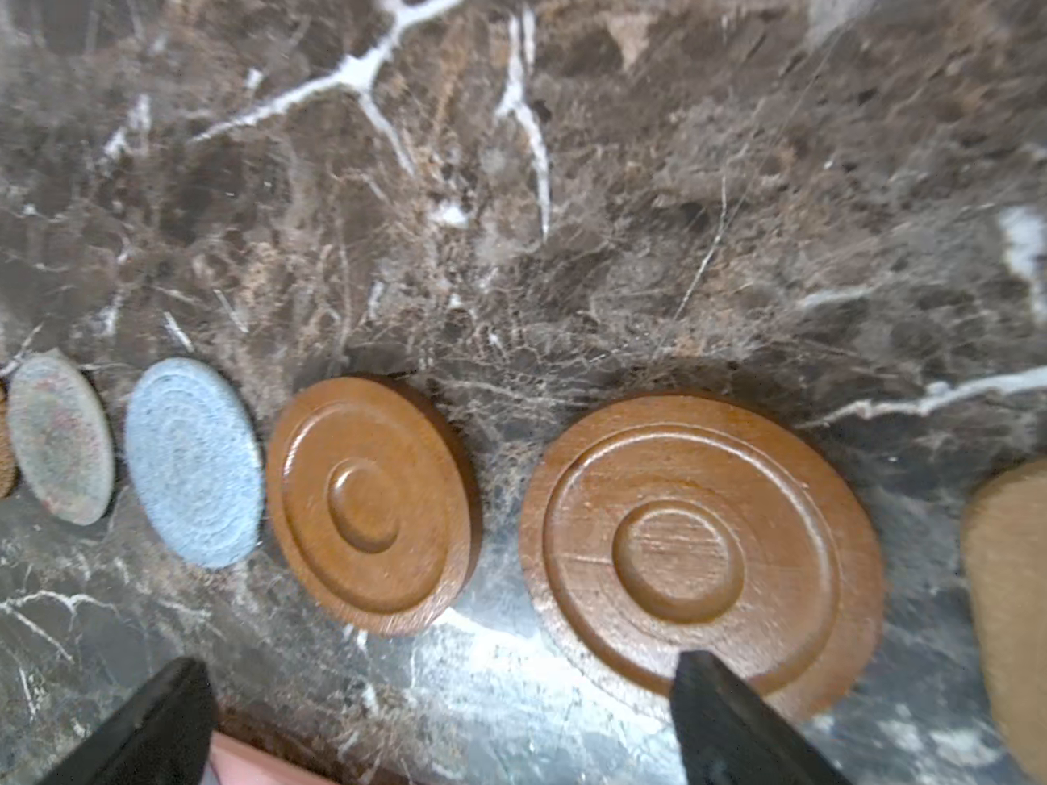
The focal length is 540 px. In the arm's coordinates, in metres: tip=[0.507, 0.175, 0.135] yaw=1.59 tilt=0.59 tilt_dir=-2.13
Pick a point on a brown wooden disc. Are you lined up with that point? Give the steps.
Brown wooden disc: pixel (371, 482)
Going straight down, the gripper lands at: (589, 484)
Gap right in the image ≈ -0.094 m
Gap up in the image ≈ -0.016 m
Image right, in the arm's axes = (cos(yaw), sin(yaw)) = (cos(1.59), sin(1.59)) = (-0.019, 1.000)
Image up, in the arm's axes = (-sin(yaw), cos(yaw)) = (-1.000, -0.019)
Move = gap right × image right + gap up × image up = -0.094 × (-0.019, 1.000) + (-0.016) × (-1.000, -0.019) = (0.018, -0.094) m
New position = tip + move = (0.507, 0.175) + (0.018, -0.094) = (0.525, 0.081) m
Distance to move = √(0.018² + (-0.094)²) = 0.096 m
Lined up (within 0.02 m)? 0.096 ≥ 0.02, so no
